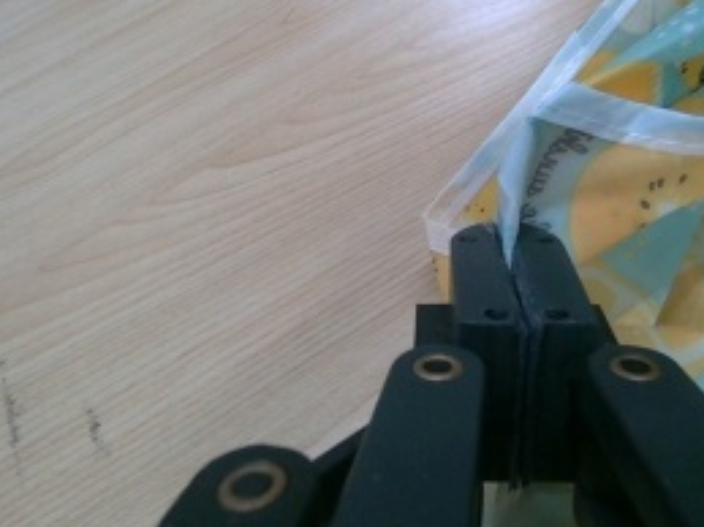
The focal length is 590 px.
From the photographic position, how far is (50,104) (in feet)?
0.833

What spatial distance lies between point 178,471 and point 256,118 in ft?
0.398

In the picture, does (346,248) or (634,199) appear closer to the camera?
(634,199)

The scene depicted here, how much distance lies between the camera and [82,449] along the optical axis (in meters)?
0.173

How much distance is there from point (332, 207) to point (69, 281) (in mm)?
88

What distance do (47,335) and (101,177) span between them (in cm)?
6.0

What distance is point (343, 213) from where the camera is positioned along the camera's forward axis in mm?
188

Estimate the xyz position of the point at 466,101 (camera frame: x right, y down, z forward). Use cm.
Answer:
(3.9, -5.6, 19.7)

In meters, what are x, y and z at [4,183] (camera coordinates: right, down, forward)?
(-0.127, -0.030, 0.237)

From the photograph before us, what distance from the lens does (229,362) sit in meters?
0.173

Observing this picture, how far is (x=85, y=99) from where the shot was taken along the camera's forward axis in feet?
0.821

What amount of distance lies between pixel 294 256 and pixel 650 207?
0.105 meters

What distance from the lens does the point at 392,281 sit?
0.562 ft

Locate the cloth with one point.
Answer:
[623,118]

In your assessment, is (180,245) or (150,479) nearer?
(150,479)

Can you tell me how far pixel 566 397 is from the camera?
0.078 meters

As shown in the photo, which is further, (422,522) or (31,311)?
(31,311)

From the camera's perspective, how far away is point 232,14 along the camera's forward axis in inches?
10.05
